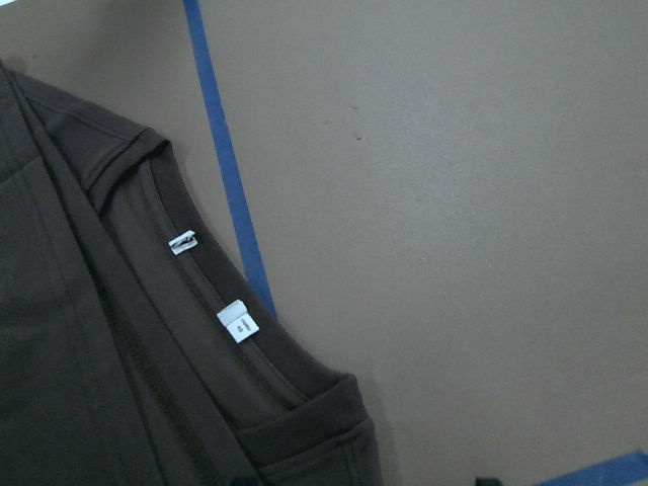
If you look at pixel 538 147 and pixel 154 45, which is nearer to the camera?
pixel 538 147

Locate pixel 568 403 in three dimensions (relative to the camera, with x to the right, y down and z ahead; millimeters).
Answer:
(100, 67, 193)

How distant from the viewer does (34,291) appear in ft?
0.812

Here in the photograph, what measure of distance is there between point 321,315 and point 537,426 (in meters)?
0.102

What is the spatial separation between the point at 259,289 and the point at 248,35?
0.567 feet

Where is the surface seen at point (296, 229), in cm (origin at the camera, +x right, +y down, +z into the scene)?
(-1.5, -0.6, 24.3)

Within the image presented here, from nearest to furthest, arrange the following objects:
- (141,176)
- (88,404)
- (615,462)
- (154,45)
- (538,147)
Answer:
(615,462) < (88,404) < (538,147) < (141,176) < (154,45)

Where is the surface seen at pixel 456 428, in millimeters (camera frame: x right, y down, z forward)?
(54, 78, 195)

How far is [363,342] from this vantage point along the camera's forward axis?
0.704ft

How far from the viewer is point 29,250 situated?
25.9cm

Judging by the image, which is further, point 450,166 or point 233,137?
point 233,137

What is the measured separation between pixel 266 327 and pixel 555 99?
0.639 feet

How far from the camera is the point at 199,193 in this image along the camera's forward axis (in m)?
0.259

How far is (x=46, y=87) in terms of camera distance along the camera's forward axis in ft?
1.013

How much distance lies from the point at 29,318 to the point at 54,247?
0.040 metres

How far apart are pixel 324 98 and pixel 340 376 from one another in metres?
0.159

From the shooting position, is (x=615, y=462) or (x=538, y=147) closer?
(x=615, y=462)

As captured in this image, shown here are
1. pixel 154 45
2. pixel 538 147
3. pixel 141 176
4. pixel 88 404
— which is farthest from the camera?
pixel 154 45

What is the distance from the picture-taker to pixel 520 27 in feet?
0.907

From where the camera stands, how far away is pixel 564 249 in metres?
0.219

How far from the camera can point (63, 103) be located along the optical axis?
30.1cm

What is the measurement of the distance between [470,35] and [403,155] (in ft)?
0.302

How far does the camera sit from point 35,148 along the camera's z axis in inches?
11.31
